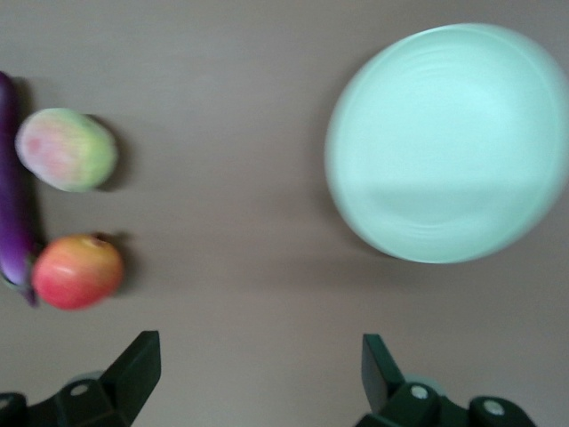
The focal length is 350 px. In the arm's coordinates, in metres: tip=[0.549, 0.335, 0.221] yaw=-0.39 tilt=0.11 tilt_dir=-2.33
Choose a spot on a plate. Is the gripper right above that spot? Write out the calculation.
Plate: pixel (449, 143)
Spot straight below the gripper: (282, 227)
Gap right in the picture ~ 0.170 m
Gap up in the picture ~ 0.087 m
Picture right, in the arm's axes = (cos(yaw), sin(yaw)) = (cos(-0.39), sin(-0.39)) = (0.925, -0.380)
Picture up, in the arm's axes = (-sin(yaw), cos(yaw)) = (0.380, 0.925)
Move = gap right * picture right + gap up * picture up = 0.170 * (0.925, -0.380) + 0.087 * (0.380, 0.925) = (0.190, 0.016) m
Target = tip + move = (0.549, 0.335) + (0.190, 0.016) = (0.739, 0.351) m
Distance to move = sqrt(0.190**2 + 0.016**2) = 0.191 m
Lined up (within 0.02 m)? 0.191 >= 0.02, so no
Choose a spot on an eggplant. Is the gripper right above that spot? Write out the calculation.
Eggplant: pixel (13, 187)
Spot straight below the gripper: (282, 227)
Gap right in the picture ~ -0.274 m
Gap up in the picture ~ 0.051 m
Picture right, in the arm's axes = (cos(yaw), sin(yaw)) = (cos(-0.39), sin(-0.39)) = (0.925, -0.380)
Picture up, in the arm's axes = (-sin(yaw), cos(yaw)) = (0.380, 0.925)
Move = gap right * picture right + gap up * picture up = -0.274 * (0.925, -0.380) + 0.051 * (0.380, 0.925) = (-0.234, 0.151) m
Target = tip + move = (0.549, 0.335) + (-0.234, 0.151) = (0.315, 0.486) m
Distance to move = sqrt((-0.234)**2 + 0.151**2) = 0.278 m
Lined up (within 0.02 m)? 0.278 >= 0.02, so no
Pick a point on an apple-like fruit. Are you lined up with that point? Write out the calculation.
Apple-like fruit: pixel (79, 270)
Spot straight below the gripper: (282, 227)
Gap right in the picture ~ -0.183 m
Gap up in the picture ~ -0.020 m
Picture right, in the arm's axes = (cos(yaw), sin(yaw)) = (cos(-0.39), sin(-0.39)) = (0.925, -0.380)
Picture up, in the arm's axes = (-sin(yaw), cos(yaw)) = (0.380, 0.925)
Move = gap right * picture right + gap up * picture up = -0.183 * (0.925, -0.380) + (-0.020) * (0.380, 0.925) = (-0.177, 0.051) m
Target = tip + move = (0.549, 0.335) + (-0.177, 0.051) = (0.372, 0.386) m
Distance to move = sqrt((-0.177)**2 + 0.051**2) = 0.184 m
Lined up (within 0.02 m)? 0.184 >= 0.02, so no
